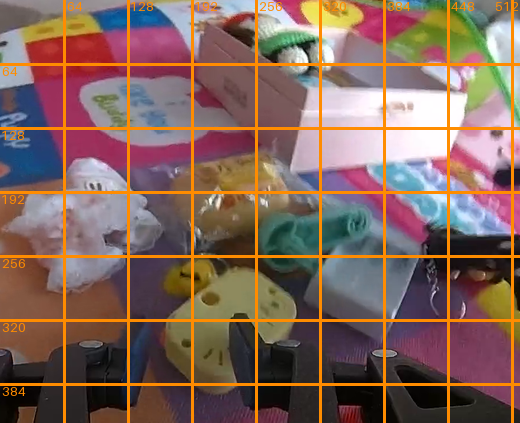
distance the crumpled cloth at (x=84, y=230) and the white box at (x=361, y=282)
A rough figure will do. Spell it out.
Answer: one hundred forty-four millimetres
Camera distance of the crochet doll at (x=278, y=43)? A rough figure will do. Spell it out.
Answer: three hundred forty-nine millimetres
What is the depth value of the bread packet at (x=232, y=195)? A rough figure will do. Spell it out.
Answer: two hundred thirty-nine millimetres
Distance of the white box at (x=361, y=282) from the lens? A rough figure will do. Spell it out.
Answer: two hundred thirty millimetres
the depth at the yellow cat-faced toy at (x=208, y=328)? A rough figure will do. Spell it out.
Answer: one hundred sixty-eight millimetres
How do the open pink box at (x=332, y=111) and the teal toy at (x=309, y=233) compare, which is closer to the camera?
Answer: the teal toy
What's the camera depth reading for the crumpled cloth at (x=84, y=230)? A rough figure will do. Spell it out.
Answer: one hundred ninety-seven millimetres
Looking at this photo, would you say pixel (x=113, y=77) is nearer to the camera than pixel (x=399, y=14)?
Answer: yes
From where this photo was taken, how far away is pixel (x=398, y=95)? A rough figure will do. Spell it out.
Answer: three hundred forty-three millimetres
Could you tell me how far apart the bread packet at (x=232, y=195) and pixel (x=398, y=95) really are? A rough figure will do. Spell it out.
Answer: one hundred eighty-eight millimetres
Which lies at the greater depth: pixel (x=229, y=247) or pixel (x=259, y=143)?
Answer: pixel (x=259, y=143)
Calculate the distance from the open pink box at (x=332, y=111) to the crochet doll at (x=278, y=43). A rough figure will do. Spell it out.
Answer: eighty-one millimetres
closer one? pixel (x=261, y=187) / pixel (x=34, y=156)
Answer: pixel (x=261, y=187)
